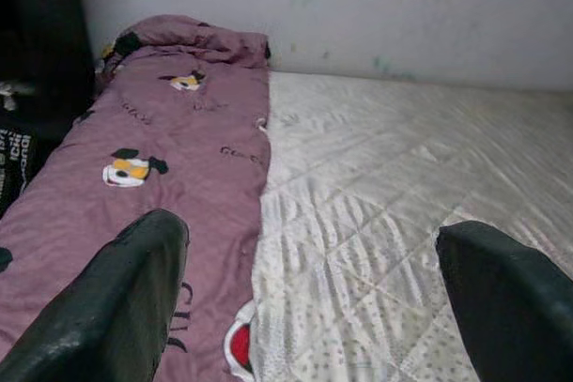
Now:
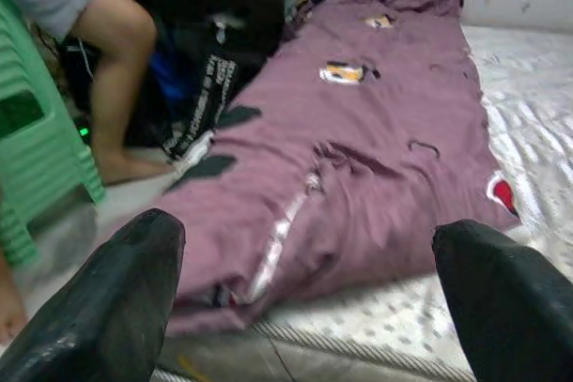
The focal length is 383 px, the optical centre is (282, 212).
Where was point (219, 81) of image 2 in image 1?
[14, 157]
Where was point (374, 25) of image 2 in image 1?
[179, 87]
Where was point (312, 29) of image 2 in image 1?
[110, 100]
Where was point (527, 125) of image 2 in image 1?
[301, 214]
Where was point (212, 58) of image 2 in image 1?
[1, 132]
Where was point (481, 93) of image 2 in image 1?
[263, 182]
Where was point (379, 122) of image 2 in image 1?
hidden
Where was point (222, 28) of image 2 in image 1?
[8, 96]
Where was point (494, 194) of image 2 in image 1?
[230, 350]
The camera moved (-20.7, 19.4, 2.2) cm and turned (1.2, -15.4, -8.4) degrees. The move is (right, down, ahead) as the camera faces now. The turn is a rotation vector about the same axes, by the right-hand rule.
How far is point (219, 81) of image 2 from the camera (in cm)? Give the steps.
Match in image 1: (14, 157)
Lens distortion: small
Without the rotation = (14, 157) rotated by (-1.2, 15.4, 8.4) degrees = (154, 145)
Parallax in x = 154 - 219 = -65 px
Pixels from centre = 154 - 282 = -128 px
Depth = (focal length · move right - pixels from centre · move ahead) / parallax = (383 · (-20.7) - (-128) · 2.2) / (-65) = (-7928.1 - (-281.6)) / (-65) = -7646.5 / (-65) = 117.6 cm
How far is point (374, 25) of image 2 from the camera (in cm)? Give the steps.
Match in image 1: (179, 87)
Lens distortion: small
Without the rotation = (179, 87) rotated by (-1.2, 15.4, 8.4) degrees = (302, 93)
Parallax in x = 302 - 374 = -72 px
Pixels from centre = 302 - 282 = 20 px
Depth = (focal length · move right - pixels from centre · move ahead) / parallax = (383 · (-20.7) - 20 · 2.2) / (-72) = (-7928.1 - 44) / (-72) = -7972.1 / (-72) = 110.7 cm
